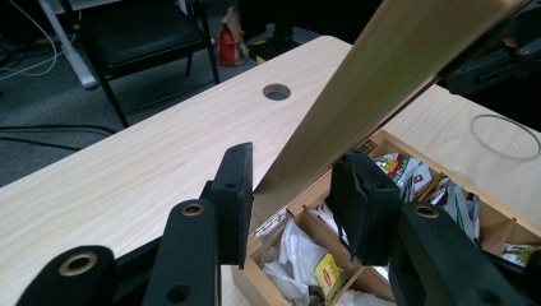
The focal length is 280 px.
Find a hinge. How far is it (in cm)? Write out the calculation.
Pixel: (262, 236)
Edge pixels: (257, 239), (286, 215)
Size in pixels = √((286 − 257)² + (239 − 215)²) = 38 px
Real size ≈ 3.3 cm
Distance = focal length × real size ÷ size in pixels = 280 × 3.3 ÷ 38 = 24.3 cm
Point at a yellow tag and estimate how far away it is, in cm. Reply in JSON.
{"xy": [326, 270], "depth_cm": 23.0}
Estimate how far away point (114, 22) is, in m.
1.078
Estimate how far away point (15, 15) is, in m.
1.594
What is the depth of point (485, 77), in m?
0.209
